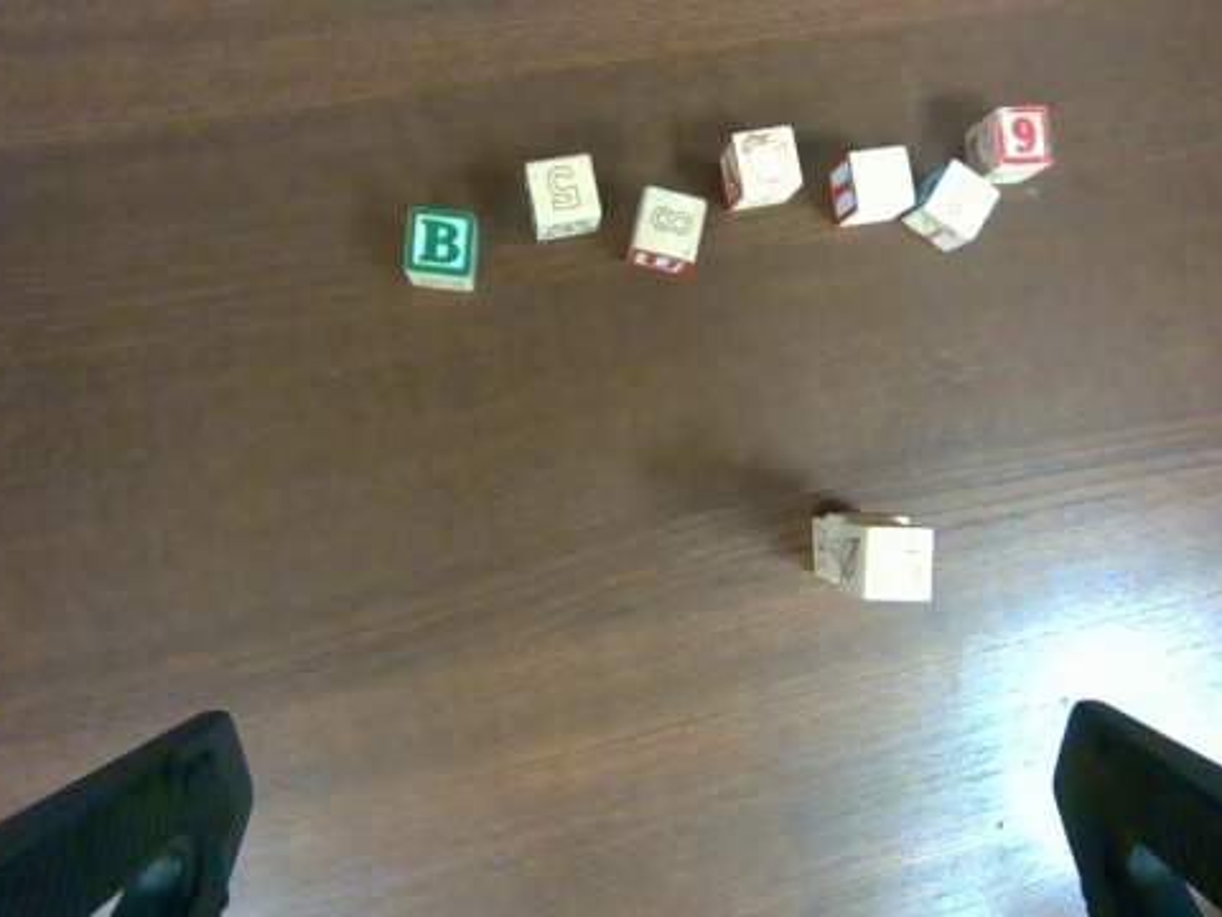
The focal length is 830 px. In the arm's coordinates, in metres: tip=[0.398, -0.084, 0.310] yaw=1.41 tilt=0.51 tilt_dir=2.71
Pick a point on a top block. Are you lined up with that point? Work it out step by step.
Top block: pixel (762, 169)
Going straight down, the gripper lands at: (559, 548)
Gap right in the image ≈ 0.094 m
Gap up in the image ≈ 0.184 m
Image right, in the arm's axes = (cos(yaw), sin(yaw)) = (cos(1.41), sin(1.41)) = (0.160, 0.987)
Image up, in the arm's axes = (-sin(yaw), cos(yaw)) = (-0.987, 0.160)
Move = gap right × image right + gap up × image up = 0.094 × (0.160, 0.987) + 0.184 × (-0.987, 0.160) = (-0.167, 0.122) m
New position = tip + move = (0.398, -0.084) + (-0.167, 0.122) = (0.231, 0.038) m
Length of the move = √((-0.167)² + 0.122²) = 0.207 m
Lined up (within 0.02 m)? 0.207 ≥ 0.02, so no
